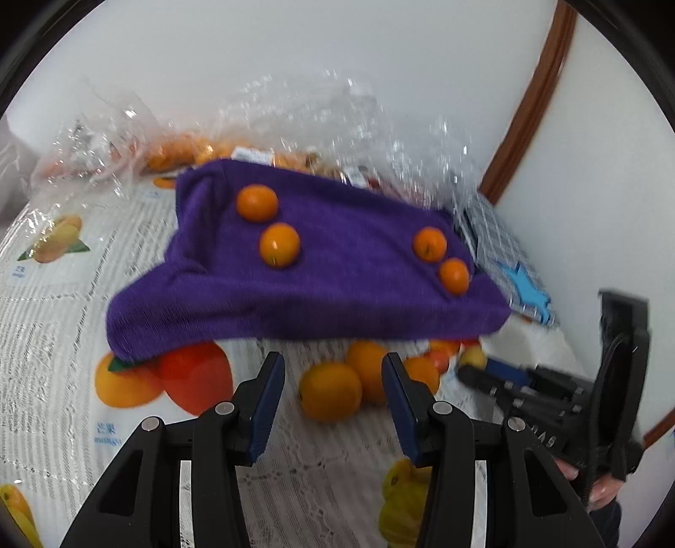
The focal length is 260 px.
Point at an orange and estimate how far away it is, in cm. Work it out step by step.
Location: (279, 240)
Opposite edges: (264, 261), (295, 230)
Span in pixels = √((295 - 264)² + (261 - 230)²) = 44 px
Real span ≈ 3.4 cm
Distance = focal length · real span / span in pixels = 260 · 3.4 / 44 = 20.1 cm
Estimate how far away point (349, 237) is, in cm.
28.0
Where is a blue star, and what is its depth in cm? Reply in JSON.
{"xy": [530, 295], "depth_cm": 35.8}
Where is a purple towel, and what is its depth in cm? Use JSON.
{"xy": [357, 278], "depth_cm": 23.2}
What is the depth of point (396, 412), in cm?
8.9
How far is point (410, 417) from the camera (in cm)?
7.7
